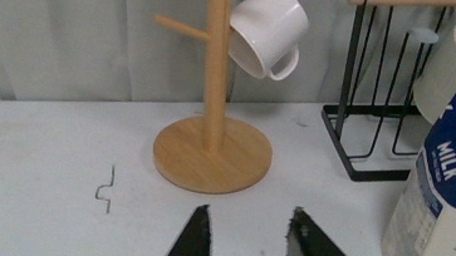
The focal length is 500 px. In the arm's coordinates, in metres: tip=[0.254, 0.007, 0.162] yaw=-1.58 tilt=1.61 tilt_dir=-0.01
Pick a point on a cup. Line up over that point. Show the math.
Cup: at (268, 23)
Where the gripper would land: below the picture
Offset right in the picture ~ 0.062 m
Offset up in the picture ~ 0.364 m
Picture right, in the arm's axes = (cos(yaw), sin(yaw)) = (cos(-1.58), sin(-1.58)) = (-0.009, -1.000)
Picture up, in the arm's axes = (-sin(yaw), cos(yaw)) = (1.000, -0.009)
Move = offset right * picture right + offset up * picture up = 0.062 * (-0.009, -1.000) + 0.364 * (1.000, -0.009) = (0.363, -0.065) m
Goal = tip + move = (0.254, 0.007) + (0.363, -0.065) = (0.617, -0.058) m
Length of the move = sqrt(0.363**2 + (-0.065)**2) = 0.369 m
Lined up before the move (within 0.02 m)? 0.369 >= 0.02, so no
